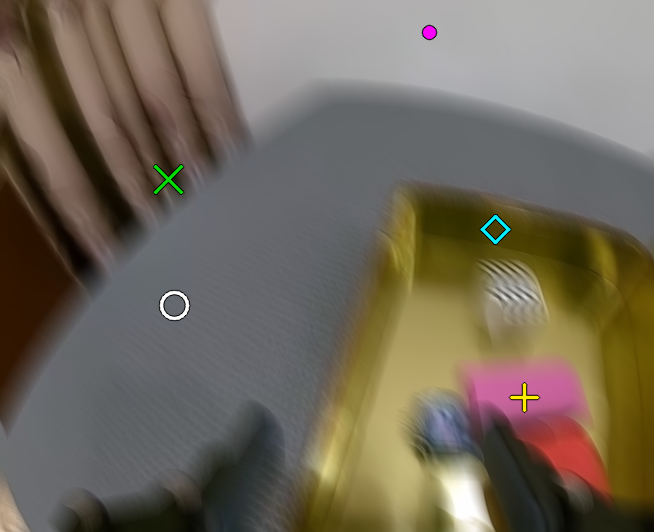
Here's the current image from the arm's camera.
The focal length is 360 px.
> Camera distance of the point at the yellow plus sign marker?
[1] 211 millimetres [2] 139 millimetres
2
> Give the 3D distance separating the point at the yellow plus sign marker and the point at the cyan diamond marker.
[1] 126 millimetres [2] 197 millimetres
1
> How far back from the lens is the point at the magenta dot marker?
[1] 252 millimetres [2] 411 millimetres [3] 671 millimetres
2
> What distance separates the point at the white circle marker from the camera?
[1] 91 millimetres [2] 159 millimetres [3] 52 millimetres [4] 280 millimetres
4
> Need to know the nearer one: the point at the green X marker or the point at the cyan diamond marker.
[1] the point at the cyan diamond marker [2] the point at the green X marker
1
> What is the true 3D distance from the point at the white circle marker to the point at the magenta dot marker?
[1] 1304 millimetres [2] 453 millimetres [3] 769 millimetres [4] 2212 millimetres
2
